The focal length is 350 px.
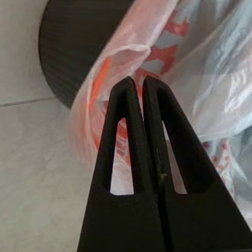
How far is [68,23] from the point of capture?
0.311 metres

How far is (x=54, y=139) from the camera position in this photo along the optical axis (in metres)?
0.426

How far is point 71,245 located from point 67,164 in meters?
0.123

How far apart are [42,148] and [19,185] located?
52mm

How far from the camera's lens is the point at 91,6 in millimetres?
286

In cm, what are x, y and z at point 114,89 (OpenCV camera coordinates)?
(-0.4, -1.3, 12.0)

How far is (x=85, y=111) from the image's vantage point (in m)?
0.148

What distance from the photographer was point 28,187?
1.397 feet

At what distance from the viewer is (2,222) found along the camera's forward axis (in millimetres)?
421

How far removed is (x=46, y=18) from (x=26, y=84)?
0.077 metres

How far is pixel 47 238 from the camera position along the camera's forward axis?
18.32 inches

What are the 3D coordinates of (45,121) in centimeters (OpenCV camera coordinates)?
(-9.5, -0.6, 41.1)

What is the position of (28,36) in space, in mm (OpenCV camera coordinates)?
(-105, -97, 370)

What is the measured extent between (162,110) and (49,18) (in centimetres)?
27.7

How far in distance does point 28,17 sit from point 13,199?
0.696ft

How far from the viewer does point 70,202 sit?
469mm

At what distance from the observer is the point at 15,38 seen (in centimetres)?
36.4

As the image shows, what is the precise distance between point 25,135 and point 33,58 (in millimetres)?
89
